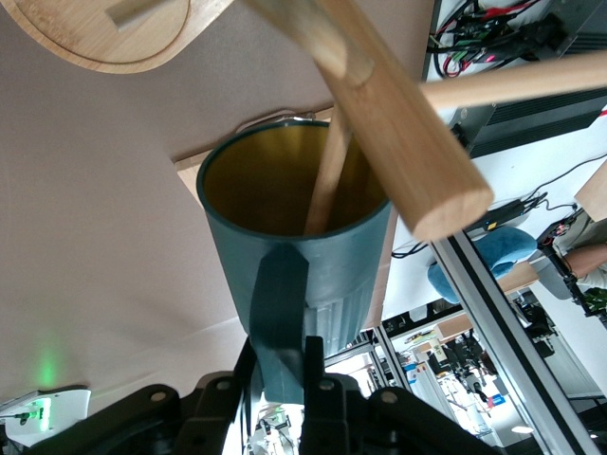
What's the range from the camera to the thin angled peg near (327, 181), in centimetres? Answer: approximately 13.5 cm
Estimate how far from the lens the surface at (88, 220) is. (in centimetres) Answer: approximately 48.0 cm
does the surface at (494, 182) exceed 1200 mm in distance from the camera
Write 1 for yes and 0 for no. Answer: 0
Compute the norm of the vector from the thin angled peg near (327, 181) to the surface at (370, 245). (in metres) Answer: approximately 0.029 m
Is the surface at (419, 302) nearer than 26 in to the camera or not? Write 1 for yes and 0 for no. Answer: 0
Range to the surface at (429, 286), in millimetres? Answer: approximately 1416 mm
